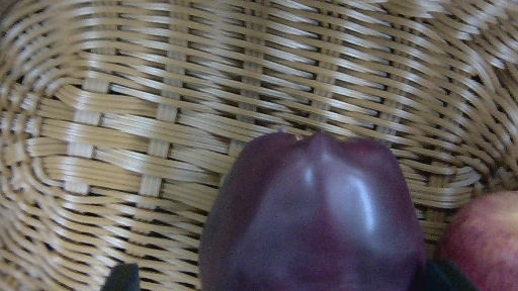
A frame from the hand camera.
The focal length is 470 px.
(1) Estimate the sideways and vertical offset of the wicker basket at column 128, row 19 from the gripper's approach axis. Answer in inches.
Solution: 2.5 inches left / 3.5 inches up
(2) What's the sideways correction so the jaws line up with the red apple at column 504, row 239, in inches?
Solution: 3.2 inches right
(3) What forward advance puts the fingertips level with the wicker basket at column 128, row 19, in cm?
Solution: approx. 5.4 centimeters
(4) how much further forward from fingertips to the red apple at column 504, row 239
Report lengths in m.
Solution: approx. 0.011 meters
